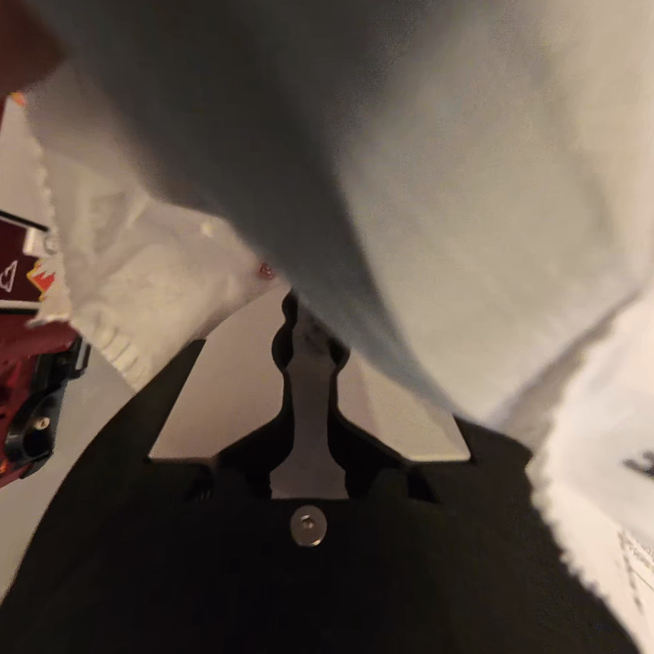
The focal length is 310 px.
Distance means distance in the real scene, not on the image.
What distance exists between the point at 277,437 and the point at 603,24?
0.07 m

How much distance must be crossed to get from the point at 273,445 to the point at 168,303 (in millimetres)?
52

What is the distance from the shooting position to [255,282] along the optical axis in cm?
13.9

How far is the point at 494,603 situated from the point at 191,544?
0.04 m

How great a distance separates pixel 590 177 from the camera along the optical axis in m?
0.03

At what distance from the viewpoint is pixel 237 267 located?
4.97 inches

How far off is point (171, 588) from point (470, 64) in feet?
0.23

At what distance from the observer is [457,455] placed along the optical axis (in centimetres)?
6.7

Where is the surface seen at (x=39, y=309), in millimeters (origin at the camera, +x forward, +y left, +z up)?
(110, 106, 7)

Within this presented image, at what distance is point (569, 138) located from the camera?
0.091 feet

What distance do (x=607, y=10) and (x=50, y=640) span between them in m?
0.08

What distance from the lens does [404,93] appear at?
2.9 cm

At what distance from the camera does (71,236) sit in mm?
63

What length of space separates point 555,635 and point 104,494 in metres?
0.07

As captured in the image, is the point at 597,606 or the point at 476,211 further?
the point at 597,606

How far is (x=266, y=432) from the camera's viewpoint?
70 millimetres

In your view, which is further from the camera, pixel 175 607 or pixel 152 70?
pixel 175 607

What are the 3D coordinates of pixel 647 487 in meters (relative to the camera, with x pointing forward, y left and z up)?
(0.040, -0.037, -0.018)

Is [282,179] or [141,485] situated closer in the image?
[282,179]

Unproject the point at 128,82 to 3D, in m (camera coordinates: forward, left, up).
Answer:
(0.022, 0.015, 0.019)

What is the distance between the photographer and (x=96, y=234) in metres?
0.07
